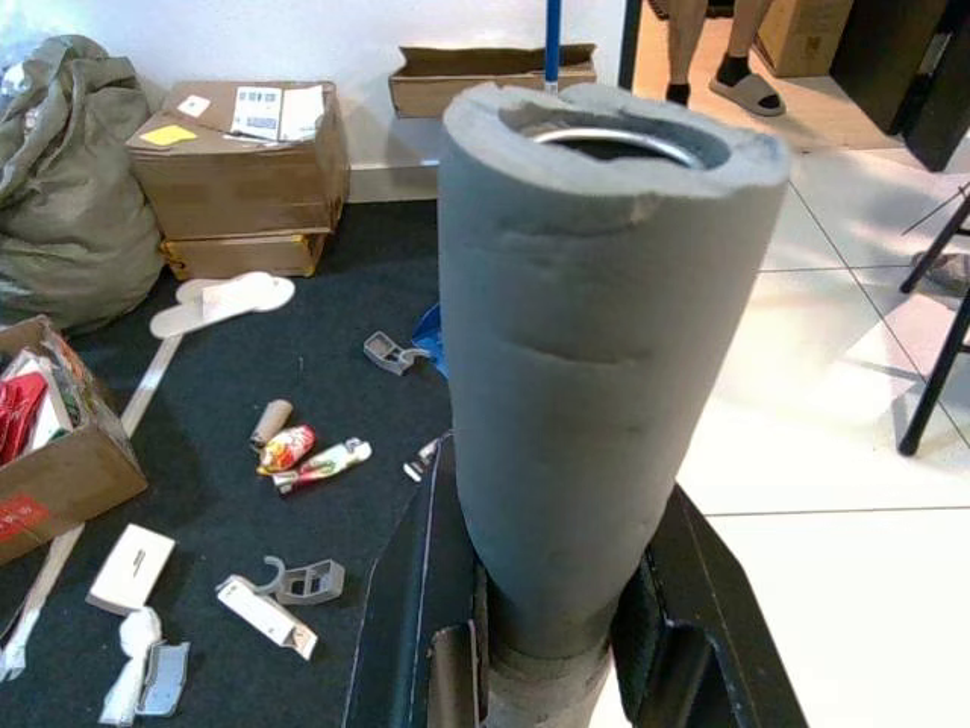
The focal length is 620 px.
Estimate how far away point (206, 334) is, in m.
1.256
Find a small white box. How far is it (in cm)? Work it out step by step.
Location: (126, 580)
Opposite edges: (108, 560), (154, 583)
Apparent span = √((154 − 108)² + (583 − 560)²) = 51 px
Physical span ≈ 7.2 cm
Distance = focal length × physical span / apparent span = 620 × 7.2 / 51 = 87.5 cm
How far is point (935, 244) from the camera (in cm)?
115.0
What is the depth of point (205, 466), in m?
1.037
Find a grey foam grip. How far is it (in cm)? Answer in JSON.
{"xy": [597, 279], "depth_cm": 5.6}
